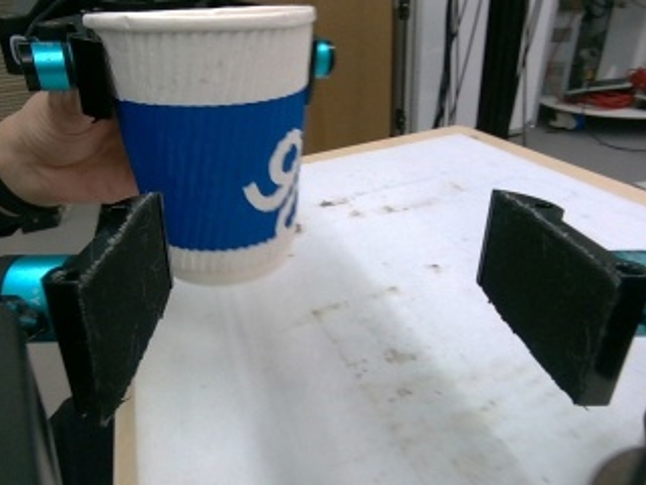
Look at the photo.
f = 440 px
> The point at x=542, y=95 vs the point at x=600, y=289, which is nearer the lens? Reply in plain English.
Comparing the point at x=542, y=95 with the point at x=600, y=289, the nearer to the camera is the point at x=600, y=289.
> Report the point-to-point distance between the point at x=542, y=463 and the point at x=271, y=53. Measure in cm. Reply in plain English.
Taking depth into account, the point at x=542, y=463 and the point at x=271, y=53 are 23.7 cm apart.
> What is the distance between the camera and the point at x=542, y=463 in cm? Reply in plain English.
The camera sees the point at x=542, y=463 at a depth of 23.4 cm.
